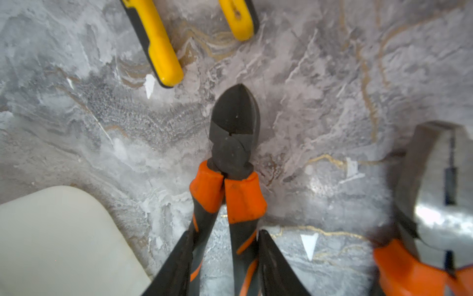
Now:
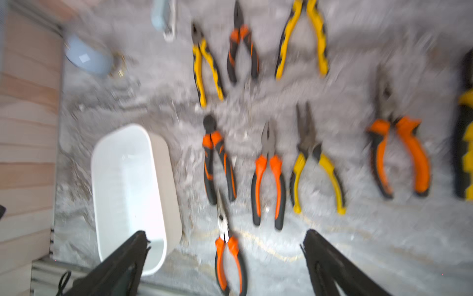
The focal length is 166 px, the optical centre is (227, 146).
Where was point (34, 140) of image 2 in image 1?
out of view
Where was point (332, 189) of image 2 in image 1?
out of view
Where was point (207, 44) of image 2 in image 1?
out of view
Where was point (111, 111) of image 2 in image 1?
out of view
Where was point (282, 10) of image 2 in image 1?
out of view
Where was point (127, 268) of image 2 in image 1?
on the gripper
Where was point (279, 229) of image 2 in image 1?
out of view
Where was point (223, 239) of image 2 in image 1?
out of view
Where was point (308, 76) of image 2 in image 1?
out of view
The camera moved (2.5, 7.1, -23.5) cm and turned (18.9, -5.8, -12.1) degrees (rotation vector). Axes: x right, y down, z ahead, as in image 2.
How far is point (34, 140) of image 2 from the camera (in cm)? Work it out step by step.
In image 1: out of view, so can't triangulate
Estimated depth ≈ 51.5 cm
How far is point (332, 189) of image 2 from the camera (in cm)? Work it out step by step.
In image 1: out of view, so can't triangulate
Estimated depth ≈ 24.9 cm
